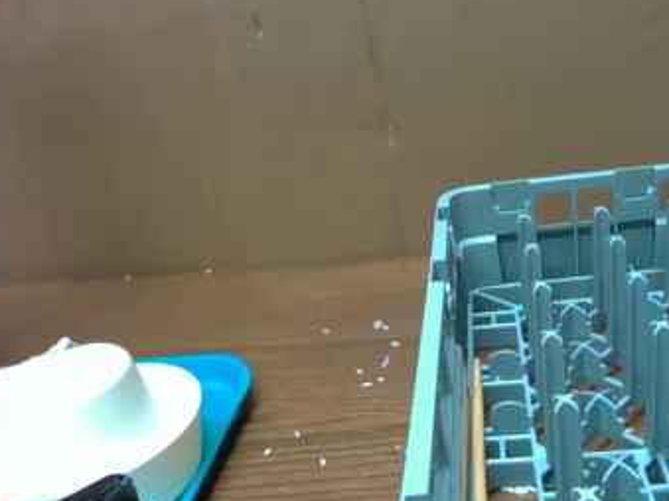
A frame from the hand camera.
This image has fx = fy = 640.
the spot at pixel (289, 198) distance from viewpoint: 657 mm
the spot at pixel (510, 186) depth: 470 mm
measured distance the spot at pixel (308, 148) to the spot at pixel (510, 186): 226 mm
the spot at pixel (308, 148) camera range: 628 mm
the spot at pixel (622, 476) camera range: 289 mm
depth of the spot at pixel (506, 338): 442 mm
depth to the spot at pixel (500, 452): 349 mm
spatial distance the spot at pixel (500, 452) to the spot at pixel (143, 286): 469 mm
